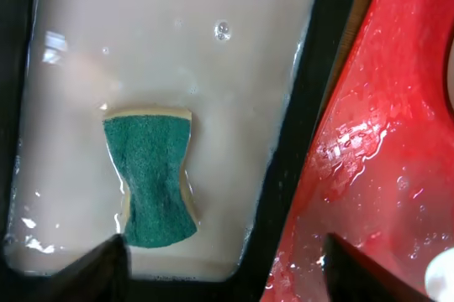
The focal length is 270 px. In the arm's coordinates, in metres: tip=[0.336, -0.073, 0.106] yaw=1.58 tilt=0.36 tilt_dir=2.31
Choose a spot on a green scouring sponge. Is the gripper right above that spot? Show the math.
Green scouring sponge: at (152, 179)
Going straight down, the gripper lands at: (184, 164)
Gap right in the image ≈ -0.024 m
Gap up in the image ≈ -0.003 m
Image right, in the arm's axes = (cos(yaw), sin(yaw)) = (cos(1.58), sin(1.58)) = (-0.009, 1.000)
Image up, in the arm's axes = (-sin(yaw), cos(yaw)) = (-1.000, -0.009)
Move = gap right × image right + gap up × image up = -0.024 × (-0.009, 1.000) + (-0.003) × (-1.000, -0.009) = (0.003, -0.024) m
New position = tip + move = (0.336, -0.073) + (0.003, -0.024) = (0.339, -0.097) m
Distance to move = √(0.003² + (-0.024)²) = 0.024 m
Lined up (within 0.02 m)? 0.024 ≥ 0.02, so no
